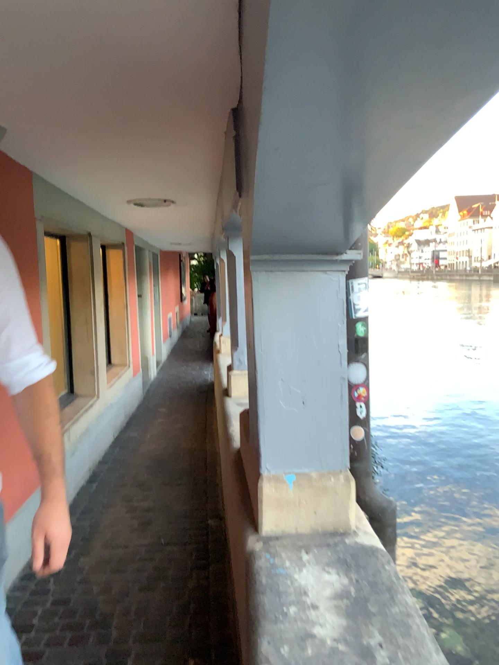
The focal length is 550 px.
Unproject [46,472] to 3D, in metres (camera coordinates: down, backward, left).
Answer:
(0.33, -1.23, 0.45)

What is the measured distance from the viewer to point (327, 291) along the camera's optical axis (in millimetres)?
1717

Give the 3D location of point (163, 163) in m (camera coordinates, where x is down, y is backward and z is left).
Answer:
(-0.90, -3.07, 0.47)

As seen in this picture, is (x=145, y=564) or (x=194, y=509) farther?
(x=194, y=509)

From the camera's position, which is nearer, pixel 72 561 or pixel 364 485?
pixel 364 485

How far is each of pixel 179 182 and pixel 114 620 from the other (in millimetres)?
2536

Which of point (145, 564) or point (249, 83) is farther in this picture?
point (145, 564)

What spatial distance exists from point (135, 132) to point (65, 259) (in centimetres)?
247

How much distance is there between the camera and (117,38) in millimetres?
1341

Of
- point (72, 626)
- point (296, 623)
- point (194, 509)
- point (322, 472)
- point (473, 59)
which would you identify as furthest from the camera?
point (194, 509)

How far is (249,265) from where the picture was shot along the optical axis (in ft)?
5.52

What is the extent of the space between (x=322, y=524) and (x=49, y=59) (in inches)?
61.7

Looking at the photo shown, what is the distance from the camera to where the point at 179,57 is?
4.83 ft

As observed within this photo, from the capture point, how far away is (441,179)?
3.38 ft

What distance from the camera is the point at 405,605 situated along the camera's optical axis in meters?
1.35

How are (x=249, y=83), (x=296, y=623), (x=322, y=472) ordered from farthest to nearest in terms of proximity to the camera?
(x=322, y=472) → (x=296, y=623) → (x=249, y=83)

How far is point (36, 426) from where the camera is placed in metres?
1.26

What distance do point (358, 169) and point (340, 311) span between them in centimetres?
84

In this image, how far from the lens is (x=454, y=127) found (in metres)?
0.78

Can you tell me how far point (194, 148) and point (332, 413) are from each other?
1.57m

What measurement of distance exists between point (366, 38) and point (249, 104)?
0.41 m

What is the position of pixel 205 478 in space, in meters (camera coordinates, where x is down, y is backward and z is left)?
(1.12, -4.03, 0.31)

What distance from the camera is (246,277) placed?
170 cm
